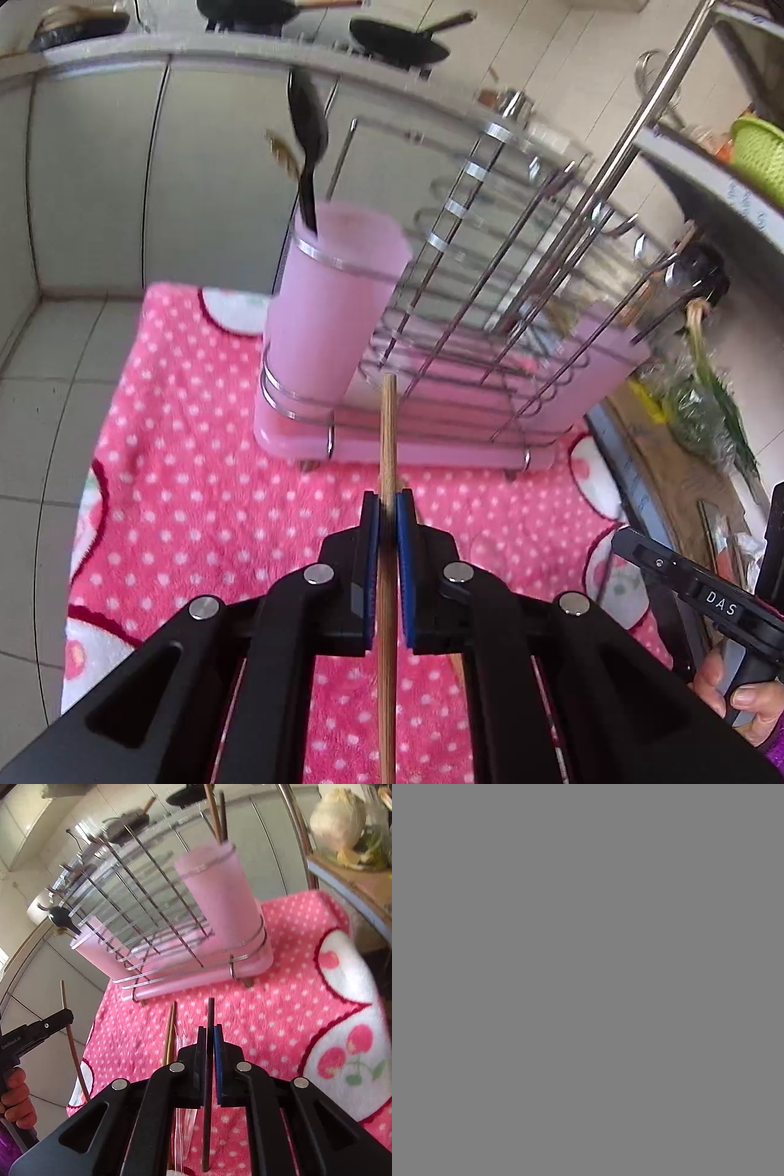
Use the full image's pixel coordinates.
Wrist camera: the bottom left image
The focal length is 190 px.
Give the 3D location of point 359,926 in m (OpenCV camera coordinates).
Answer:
(0.449, -0.152, 0.348)

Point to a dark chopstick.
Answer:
(209,1016)

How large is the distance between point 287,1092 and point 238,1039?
0.452 feet

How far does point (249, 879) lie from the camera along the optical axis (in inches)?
33.65

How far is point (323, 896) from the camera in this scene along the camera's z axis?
25.1 cm

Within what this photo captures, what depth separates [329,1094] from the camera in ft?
0.374

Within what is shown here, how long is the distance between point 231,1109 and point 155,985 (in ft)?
0.669

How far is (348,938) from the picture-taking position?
7.11 inches

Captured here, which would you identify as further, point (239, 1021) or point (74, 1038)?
point (74, 1038)

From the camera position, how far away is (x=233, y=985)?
0.824 feet

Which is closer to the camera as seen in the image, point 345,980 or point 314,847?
point 345,980

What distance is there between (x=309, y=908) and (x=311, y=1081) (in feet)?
0.828

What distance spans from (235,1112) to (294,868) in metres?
1.066

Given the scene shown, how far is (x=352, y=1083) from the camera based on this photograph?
0.104 metres

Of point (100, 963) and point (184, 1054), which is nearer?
point (184, 1054)

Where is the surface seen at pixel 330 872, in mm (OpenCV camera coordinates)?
(274, -230, 263)

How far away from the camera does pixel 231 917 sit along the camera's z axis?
176 millimetres

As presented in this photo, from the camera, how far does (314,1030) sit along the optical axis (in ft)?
0.513
